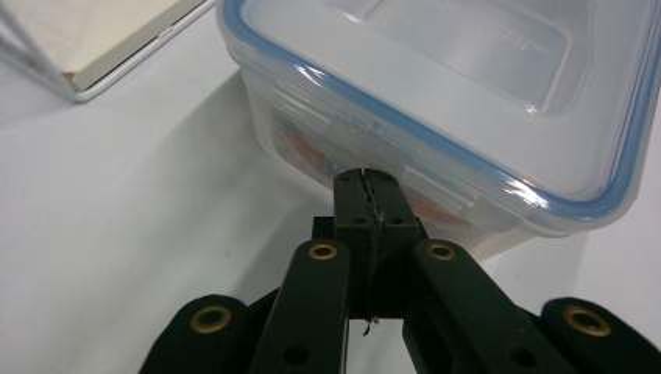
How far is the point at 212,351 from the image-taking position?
0.162ft

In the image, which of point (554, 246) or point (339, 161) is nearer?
point (339, 161)

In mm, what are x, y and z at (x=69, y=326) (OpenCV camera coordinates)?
(-90, 48, 115)

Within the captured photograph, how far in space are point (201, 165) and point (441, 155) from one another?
4.20 inches

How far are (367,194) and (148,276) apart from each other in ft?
0.29

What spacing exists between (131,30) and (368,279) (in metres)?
0.17

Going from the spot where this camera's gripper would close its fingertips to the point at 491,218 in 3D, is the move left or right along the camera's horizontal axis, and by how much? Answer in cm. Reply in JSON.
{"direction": "right", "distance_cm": 3.3}

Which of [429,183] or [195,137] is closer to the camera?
[429,183]

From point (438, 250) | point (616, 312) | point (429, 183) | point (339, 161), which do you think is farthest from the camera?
point (616, 312)

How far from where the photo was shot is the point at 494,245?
0.10 m

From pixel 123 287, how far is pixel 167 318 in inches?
0.81

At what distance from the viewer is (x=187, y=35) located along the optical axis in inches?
7.23

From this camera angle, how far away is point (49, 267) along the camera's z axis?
0.404 ft

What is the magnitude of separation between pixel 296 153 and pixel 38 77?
0.437 feet

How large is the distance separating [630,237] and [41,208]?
0.25 meters

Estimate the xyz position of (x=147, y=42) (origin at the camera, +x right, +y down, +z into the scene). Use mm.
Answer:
(-93, -74, 171)

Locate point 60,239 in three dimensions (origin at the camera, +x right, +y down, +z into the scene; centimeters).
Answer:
(-10.3, 2.0, 12.8)

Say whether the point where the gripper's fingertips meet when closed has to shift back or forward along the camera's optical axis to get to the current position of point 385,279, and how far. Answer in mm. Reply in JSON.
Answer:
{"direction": "back", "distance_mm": 35}

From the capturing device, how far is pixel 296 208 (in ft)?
0.47

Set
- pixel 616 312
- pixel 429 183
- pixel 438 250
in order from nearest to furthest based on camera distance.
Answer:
pixel 438 250 → pixel 429 183 → pixel 616 312

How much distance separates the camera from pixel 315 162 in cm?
12.7

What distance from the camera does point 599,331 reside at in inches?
2.11

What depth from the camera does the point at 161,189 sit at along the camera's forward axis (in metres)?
0.14

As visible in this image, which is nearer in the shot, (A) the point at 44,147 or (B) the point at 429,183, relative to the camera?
(B) the point at 429,183

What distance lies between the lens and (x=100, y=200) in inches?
5.39

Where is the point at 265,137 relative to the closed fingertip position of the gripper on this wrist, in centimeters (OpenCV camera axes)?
(-3.7, -2.8, 2.7)

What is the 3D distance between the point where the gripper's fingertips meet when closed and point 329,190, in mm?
33
